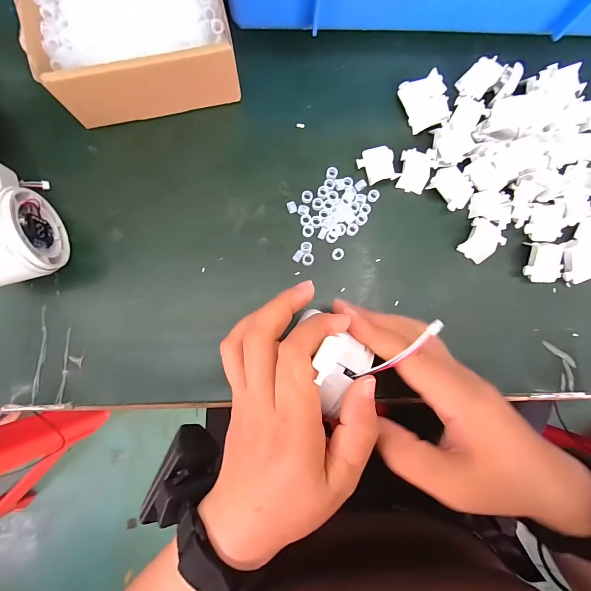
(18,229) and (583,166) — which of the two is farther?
(583,166)

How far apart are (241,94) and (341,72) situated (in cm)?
8.8

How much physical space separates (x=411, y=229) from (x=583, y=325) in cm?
15.8

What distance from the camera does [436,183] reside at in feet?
0.876

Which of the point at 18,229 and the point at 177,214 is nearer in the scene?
the point at 18,229

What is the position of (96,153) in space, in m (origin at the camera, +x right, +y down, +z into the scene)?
(-0.160, -0.114, 0.263)

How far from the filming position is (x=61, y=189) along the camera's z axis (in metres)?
0.258

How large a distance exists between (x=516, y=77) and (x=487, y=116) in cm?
3.3

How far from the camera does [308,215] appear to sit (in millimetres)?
261

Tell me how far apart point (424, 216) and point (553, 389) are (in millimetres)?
168

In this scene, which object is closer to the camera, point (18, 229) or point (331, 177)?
point (18, 229)

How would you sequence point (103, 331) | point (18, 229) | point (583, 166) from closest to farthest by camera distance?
1. point (18, 229)
2. point (103, 331)
3. point (583, 166)

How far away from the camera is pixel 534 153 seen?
26.2 centimetres

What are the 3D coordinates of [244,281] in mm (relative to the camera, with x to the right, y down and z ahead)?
(-40, -11, 256)

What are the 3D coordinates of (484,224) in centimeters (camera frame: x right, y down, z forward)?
(15.2, -5.7, 26.2)

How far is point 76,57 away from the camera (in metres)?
0.230

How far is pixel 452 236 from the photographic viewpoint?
0.267 m

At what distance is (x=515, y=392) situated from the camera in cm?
25.1

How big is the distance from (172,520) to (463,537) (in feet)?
0.861

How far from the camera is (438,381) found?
0.605ft

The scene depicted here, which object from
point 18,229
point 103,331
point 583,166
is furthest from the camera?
point 583,166

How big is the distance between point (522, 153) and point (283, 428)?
0.905ft

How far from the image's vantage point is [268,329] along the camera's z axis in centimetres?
18.1
